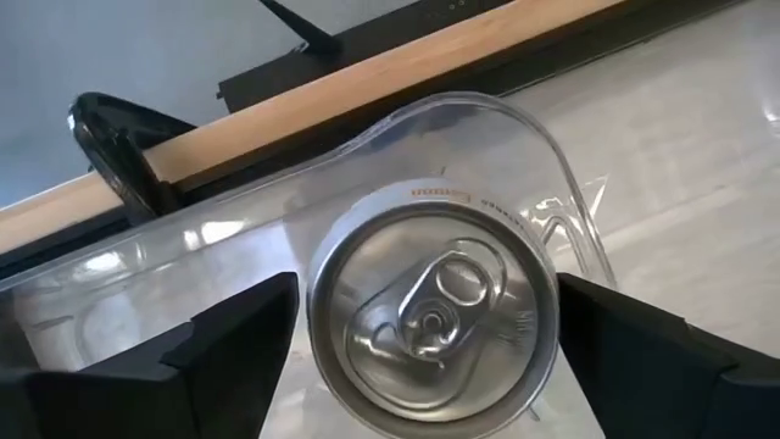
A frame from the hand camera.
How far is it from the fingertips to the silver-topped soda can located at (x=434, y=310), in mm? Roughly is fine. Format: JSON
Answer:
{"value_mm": 19}
